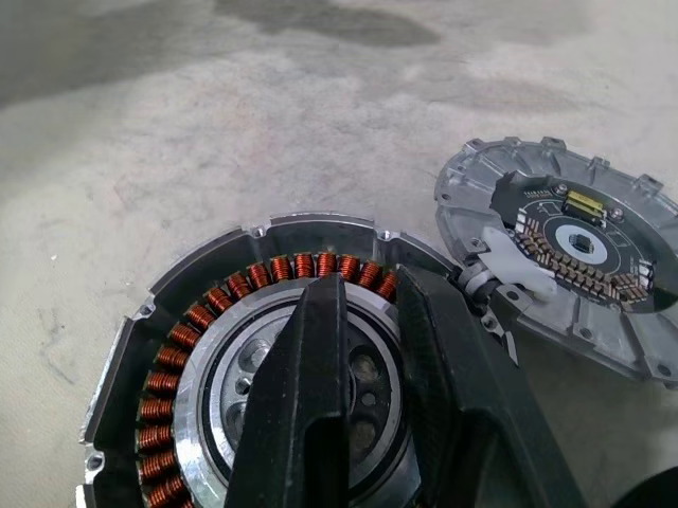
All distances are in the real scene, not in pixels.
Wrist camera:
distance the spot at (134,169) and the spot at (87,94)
59 millimetres
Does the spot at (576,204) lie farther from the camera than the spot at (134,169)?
no
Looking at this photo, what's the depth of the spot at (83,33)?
219 millimetres
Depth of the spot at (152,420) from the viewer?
91 millimetres
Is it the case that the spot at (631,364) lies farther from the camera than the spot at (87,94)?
no
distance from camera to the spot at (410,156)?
158 millimetres
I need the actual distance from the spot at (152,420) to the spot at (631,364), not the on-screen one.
106 millimetres
